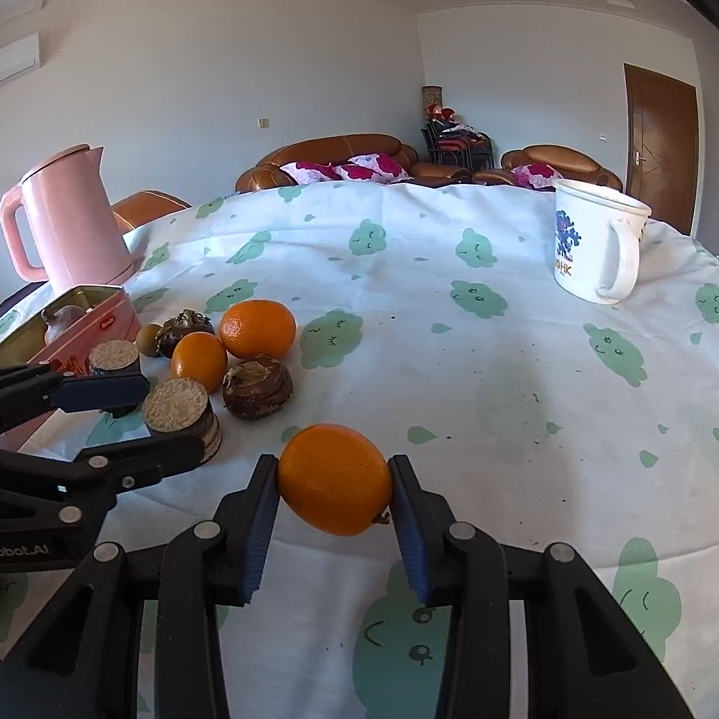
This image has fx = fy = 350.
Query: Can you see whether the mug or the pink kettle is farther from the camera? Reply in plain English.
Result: That's the pink kettle.
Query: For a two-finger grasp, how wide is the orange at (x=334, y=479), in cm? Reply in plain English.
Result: 3.6 centimeters, roughly.
